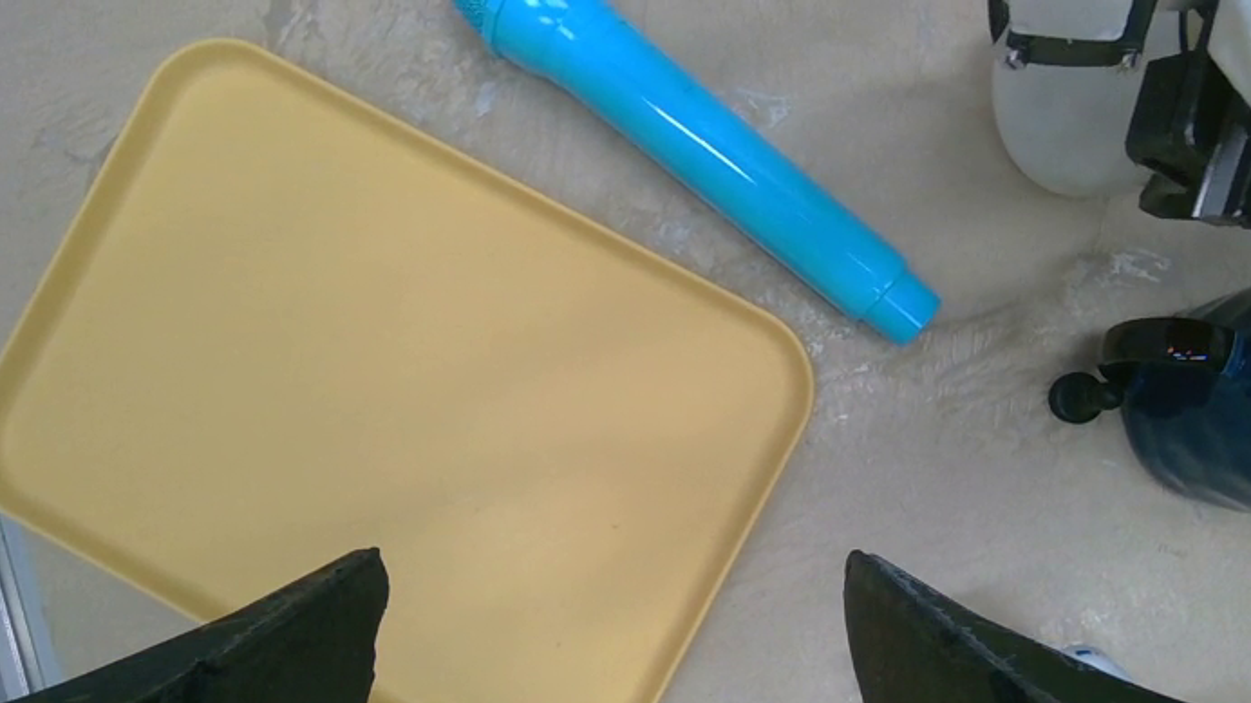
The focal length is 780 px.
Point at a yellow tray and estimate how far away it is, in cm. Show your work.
Location: (348, 353)
Edge pixels: (64, 244), (713, 594)
Size in the image = √((713 - 64)² + (594 - 244)²) = 737 px
Actual size ≈ 31.0 cm
Distance from the camera = focal length × actual size / size in the image = 780 × 31.0 / 737 = 32.8 cm
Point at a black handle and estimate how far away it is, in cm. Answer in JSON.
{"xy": [1147, 342], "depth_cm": 25.0}
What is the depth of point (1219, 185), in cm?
16.3
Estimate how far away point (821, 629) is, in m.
0.321
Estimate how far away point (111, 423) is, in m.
0.328
